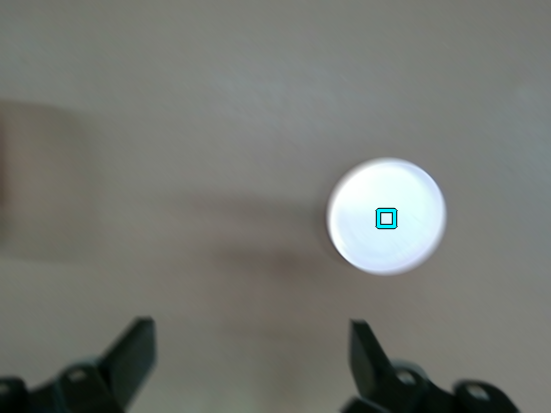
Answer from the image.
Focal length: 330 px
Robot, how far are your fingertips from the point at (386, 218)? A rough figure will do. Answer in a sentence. The fingertips are 43 centimeters from the point at (386, 218).
